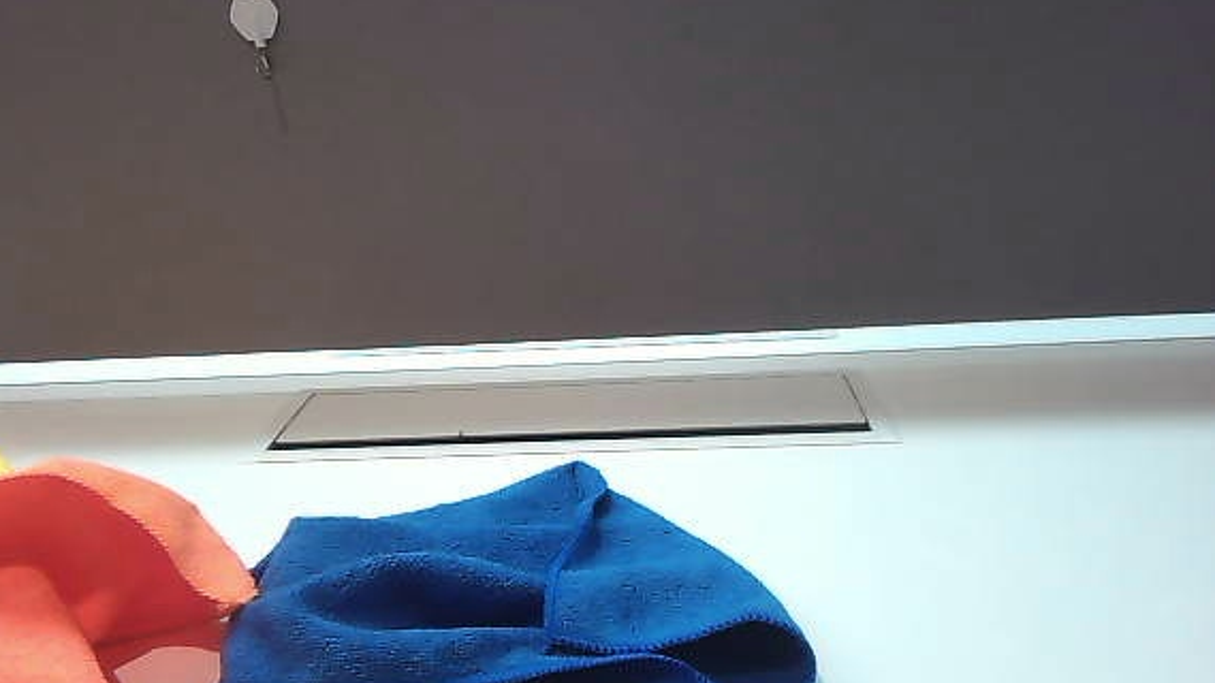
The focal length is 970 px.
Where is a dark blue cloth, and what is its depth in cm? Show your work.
Location: (498, 634)
Edge pixels: (258, 594), (815, 663)
Size in the image = sqrt((815 - 258)^2 + (663 - 594)^2) = 561 px
Physical size: about 21.1 cm
Distance = focal length * physical size / size in the image = 970 * 21.1 / 561 = 36.5 cm
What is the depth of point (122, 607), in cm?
40.4
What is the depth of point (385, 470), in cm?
57.0
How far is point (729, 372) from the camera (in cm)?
67.9
